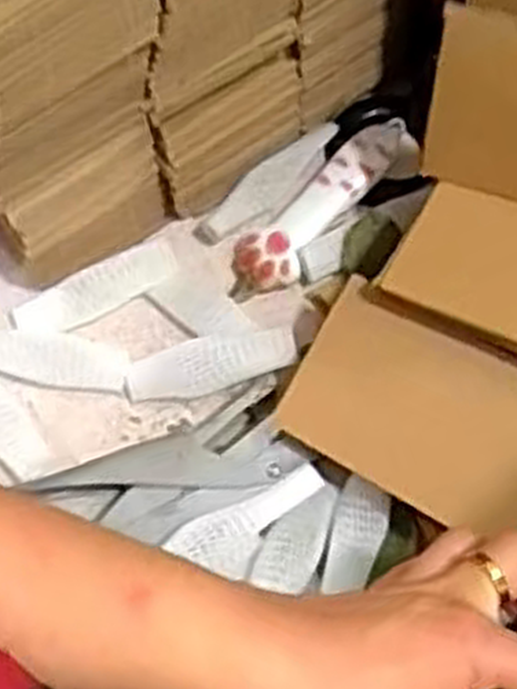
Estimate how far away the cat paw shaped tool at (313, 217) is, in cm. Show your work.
Edge pixels: (234, 290), (408, 130)
Actual span parallel to the image plane ≈ 12.4 cm
Span in pixels = √((408 − 234)² + (290 − 130)²) = 236 px
Focal length ≈ 1070 px
Distance from the camera = focal length × actual span ÷ span in pixels = 1070 × 12.4 ÷ 236 = 56.2 cm
